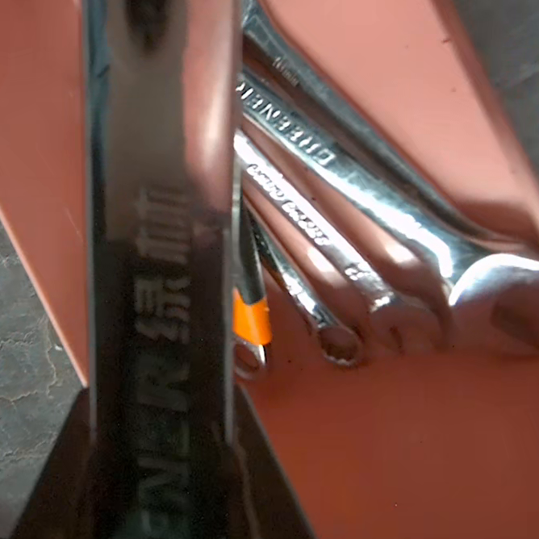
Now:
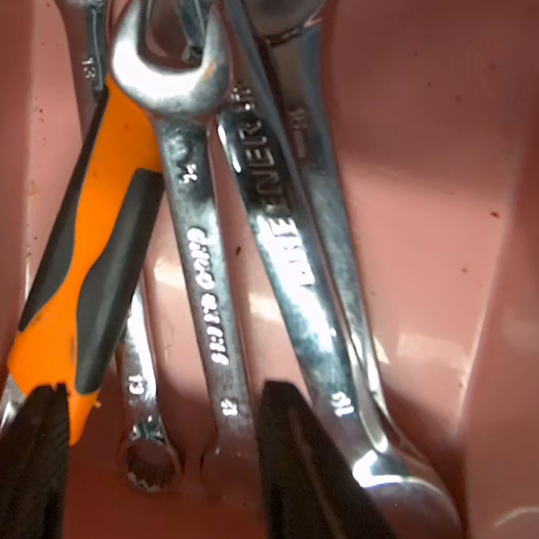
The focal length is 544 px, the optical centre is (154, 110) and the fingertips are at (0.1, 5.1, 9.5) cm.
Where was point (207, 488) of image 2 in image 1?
[390, 346]
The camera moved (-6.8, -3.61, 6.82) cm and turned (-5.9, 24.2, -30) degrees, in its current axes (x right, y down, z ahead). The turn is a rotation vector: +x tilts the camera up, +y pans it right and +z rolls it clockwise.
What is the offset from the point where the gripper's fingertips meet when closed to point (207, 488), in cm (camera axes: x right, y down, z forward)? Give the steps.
Same point in image 1: (390, 346)
Lens distortion: small
Corrected for the turn = (390, 346) rotated by (5.9, -24.2, 30) degrees = (32, 297)
Parallax in y = 297 - 488 = -191 px
Pixels from centre = 297 - 110 = 187 px
Depth = (focal length * move down - pixels from centre * move ahead) / parallax = (544 * (-3.61) - 187 * 6.82) / (-191) = (-1963.84 - 1275.34) / (-191) = -3239.18 / (-191) = 17.0 cm
Right of the camera ~ 1.7 cm
Down from the camera ~ 11.0 cm
Offset = (right, down, depth) - fingertips = (1.7, 11.0, 17.0) - (0.1, 5.1, 9.5) = (1.6, 5.9, 7.5) cm
If I closed now, would that point be between the fingertips? no
